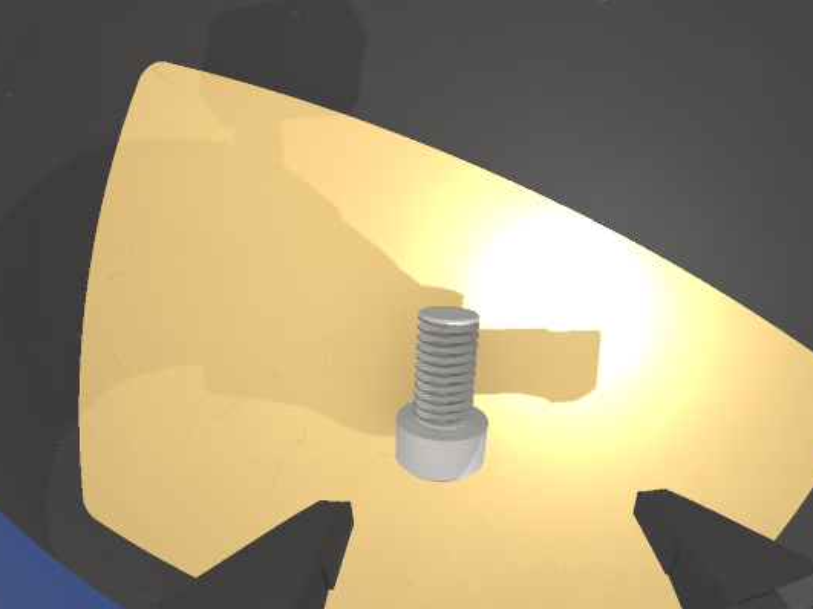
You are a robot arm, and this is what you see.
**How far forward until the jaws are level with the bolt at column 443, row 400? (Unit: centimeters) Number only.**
2.9

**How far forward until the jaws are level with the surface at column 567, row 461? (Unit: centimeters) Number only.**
5.5

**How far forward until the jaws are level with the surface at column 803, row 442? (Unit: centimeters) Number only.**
5.7

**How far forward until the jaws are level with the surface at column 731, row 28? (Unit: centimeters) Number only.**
5.4

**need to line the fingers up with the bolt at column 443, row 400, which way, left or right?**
left

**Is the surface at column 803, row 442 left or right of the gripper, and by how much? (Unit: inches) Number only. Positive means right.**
+6.6

